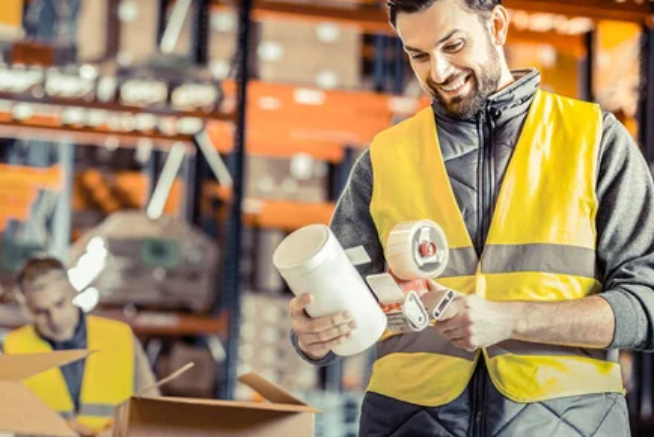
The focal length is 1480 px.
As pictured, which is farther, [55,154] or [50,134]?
[55,154]

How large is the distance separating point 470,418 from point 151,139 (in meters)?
5.61

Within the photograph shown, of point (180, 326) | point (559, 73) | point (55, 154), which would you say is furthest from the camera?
point (55, 154)

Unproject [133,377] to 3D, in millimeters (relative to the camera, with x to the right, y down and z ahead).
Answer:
(-753, 618, 5726)

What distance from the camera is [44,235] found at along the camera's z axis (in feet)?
35.3

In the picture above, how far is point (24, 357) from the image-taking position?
2779mm

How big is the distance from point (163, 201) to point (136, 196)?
4.58ft

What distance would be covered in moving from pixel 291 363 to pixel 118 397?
12.2ft

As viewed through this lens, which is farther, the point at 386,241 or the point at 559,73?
the point at 559,73

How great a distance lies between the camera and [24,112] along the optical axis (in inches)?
307

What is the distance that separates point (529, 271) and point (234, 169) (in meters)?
4.92

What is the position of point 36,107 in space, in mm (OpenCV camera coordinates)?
(-1519, -580, 7709)

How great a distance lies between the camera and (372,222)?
3038mm

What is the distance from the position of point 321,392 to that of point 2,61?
110 inches

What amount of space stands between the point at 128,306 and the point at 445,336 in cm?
539

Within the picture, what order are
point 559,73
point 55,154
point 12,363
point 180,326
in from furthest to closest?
1. point 55,154
2. point 559,73
3. point 180,326
4. point 12,363

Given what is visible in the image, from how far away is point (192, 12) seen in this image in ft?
31.0

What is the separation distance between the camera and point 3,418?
7.73 ft

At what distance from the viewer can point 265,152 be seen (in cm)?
1028

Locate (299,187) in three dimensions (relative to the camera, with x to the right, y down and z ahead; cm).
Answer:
(-19, -21, 1026)

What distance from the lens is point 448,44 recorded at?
2.82 metres

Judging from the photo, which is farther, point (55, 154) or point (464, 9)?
point (55, 154)

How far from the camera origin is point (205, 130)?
824cm
